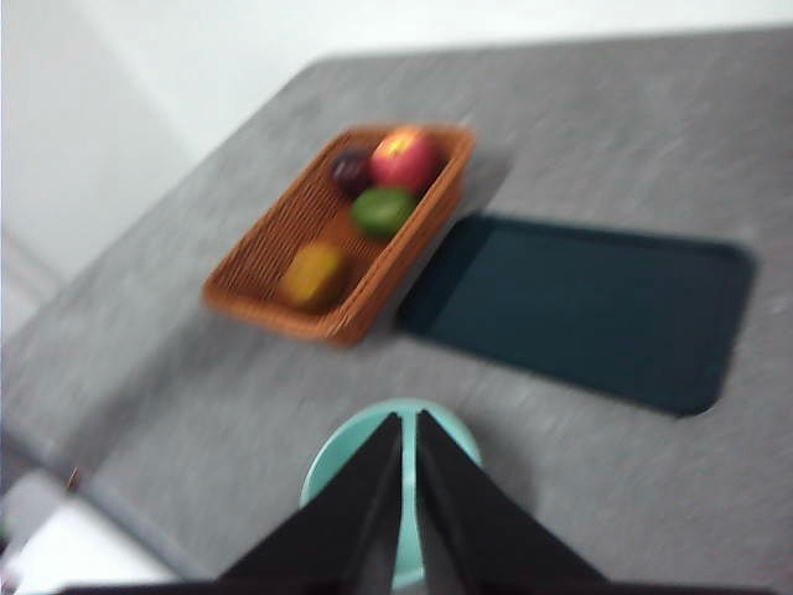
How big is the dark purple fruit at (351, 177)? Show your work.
True size ≈ 5.2 cm
Edges: (350, 148), (352, 196)
Apparent size = √((352 - 350)² + (196 - 148)²) = 48 px
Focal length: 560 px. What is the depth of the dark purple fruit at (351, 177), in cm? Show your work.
Depth = focal length × true size / apparent size = 560 × 5.2 / 48 = 60.7 cm
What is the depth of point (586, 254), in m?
0.49
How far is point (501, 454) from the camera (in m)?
0.40
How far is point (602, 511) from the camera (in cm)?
35.5
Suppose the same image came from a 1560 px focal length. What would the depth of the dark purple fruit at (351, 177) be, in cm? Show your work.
Depth = focal length × true size / apparent size = 1560 × 5.2 / 48 = 169.0 cm
